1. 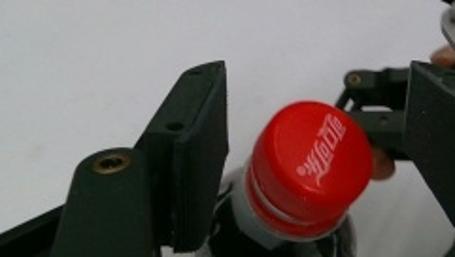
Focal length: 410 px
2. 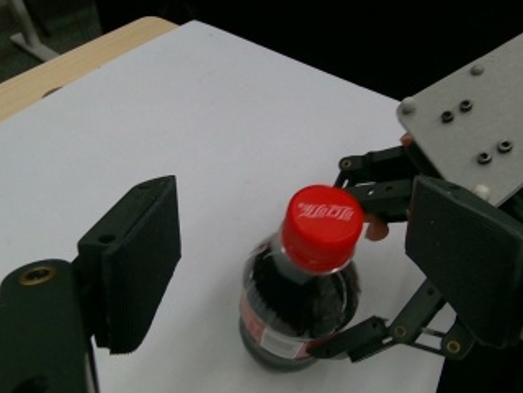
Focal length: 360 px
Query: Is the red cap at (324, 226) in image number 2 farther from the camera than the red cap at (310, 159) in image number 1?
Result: Yes
